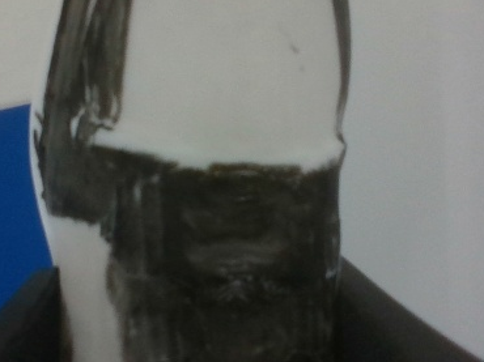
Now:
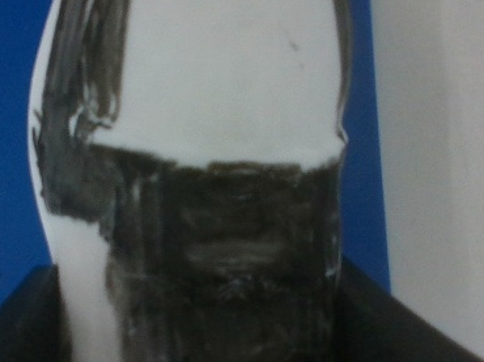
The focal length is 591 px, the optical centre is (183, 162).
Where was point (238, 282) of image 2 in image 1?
moved
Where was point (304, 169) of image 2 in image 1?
moved
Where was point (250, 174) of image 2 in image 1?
moved
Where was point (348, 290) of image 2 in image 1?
on the gripper
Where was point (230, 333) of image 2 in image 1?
moved
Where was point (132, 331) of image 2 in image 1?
moved
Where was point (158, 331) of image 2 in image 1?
moved
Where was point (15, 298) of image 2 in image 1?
on the gripper
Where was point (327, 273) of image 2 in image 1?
on the gripper
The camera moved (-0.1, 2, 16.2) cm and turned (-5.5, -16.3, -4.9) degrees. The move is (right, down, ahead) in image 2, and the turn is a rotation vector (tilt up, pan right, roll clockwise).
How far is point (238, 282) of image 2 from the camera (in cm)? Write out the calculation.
Same point in image 1: it moved, so can't triangulate
Depth by eye ≈ 8.7 cm
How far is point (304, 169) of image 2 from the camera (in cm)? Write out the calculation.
Same point in image 1: it moved, so can't triangulate
Depth by eye ≈ 9.0 cm
